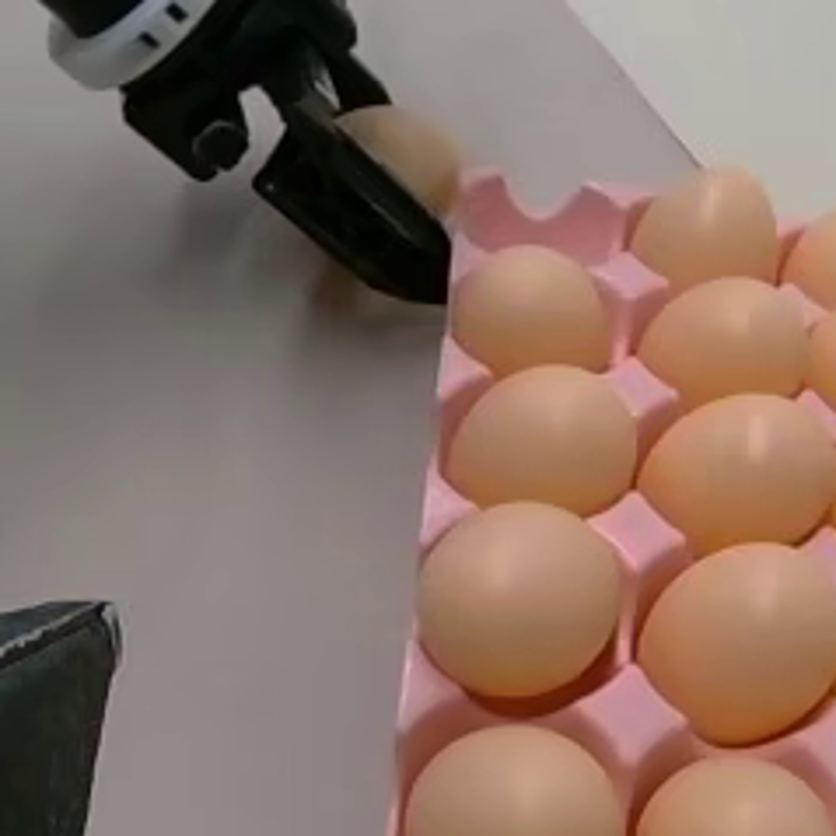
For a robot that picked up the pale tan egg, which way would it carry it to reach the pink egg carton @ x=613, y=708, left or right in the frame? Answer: Left
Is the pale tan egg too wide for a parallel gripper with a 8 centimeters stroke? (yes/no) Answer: No
